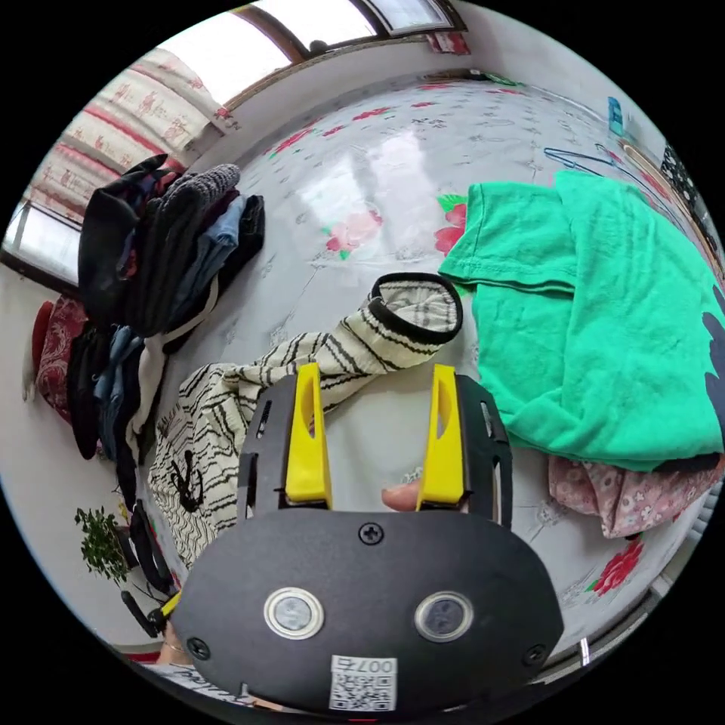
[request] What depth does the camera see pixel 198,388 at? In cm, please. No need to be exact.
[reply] 27 centimeters or so.
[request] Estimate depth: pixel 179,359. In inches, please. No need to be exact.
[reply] The camera is 14 inches from pixel 179,359.
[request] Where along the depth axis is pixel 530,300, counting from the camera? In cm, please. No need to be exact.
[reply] Estimated at 12 centimeters.
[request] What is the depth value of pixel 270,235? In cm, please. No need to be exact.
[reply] Roughly 31 centimeters.
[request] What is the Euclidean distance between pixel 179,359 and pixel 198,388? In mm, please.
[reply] 174 millimeters or so.
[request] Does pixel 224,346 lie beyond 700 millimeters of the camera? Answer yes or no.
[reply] no
